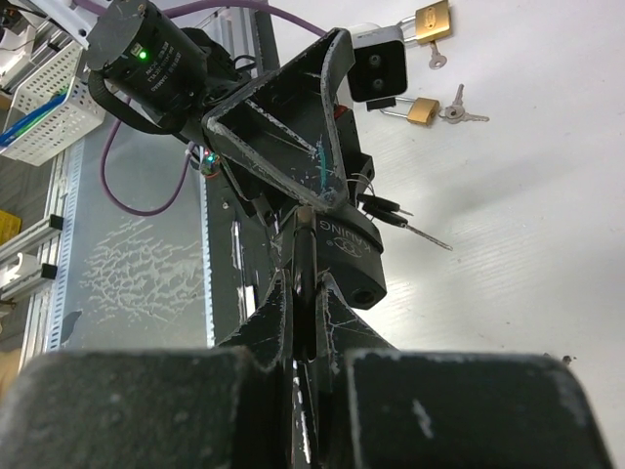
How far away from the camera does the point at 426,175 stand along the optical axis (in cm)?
41.2

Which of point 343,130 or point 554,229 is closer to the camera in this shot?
point 343,130

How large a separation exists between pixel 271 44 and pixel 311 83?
1.569 ft

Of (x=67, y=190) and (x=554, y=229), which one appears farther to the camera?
(x=67, y=190)

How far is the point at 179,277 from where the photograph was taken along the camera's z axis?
55.0cm

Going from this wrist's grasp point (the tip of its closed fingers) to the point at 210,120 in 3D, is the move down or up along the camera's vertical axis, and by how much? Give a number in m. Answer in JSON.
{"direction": "up", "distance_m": 0.075}

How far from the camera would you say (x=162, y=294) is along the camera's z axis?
1.827ft

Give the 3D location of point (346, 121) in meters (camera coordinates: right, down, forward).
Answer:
(0.023, -0.078, 0.261)

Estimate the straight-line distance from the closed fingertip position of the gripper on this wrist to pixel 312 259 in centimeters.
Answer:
1.9

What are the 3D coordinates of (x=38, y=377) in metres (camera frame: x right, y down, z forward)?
(-0.025, 0.013, 0.034)

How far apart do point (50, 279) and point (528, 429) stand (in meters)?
0.858

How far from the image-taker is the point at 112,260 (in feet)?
2.121

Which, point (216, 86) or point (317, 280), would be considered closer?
point (317, 280)

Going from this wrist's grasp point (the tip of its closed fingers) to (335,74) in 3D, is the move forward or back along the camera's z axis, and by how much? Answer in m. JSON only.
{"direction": "forward", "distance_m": 0.056}

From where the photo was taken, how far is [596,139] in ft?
1.116

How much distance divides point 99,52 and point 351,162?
6.84 inches

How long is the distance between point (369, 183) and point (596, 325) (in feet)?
0.698

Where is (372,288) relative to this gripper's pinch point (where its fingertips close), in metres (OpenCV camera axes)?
(0.031, 0.009, 0.037)

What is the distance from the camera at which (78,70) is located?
2.531 ft

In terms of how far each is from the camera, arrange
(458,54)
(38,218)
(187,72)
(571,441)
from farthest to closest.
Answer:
(38,218)
(458,54)
(187,72)
(571,441)

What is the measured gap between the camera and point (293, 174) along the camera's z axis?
0.175 meters

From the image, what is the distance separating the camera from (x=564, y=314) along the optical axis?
31.2cm

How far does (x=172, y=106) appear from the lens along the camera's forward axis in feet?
0.817

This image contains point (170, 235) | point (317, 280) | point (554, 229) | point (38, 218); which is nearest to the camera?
point (317, 280)

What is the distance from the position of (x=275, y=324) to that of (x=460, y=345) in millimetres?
301

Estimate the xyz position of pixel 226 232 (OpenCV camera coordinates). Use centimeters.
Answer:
(-12.0, -0.5, 53.1)

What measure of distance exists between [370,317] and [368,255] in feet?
0.721
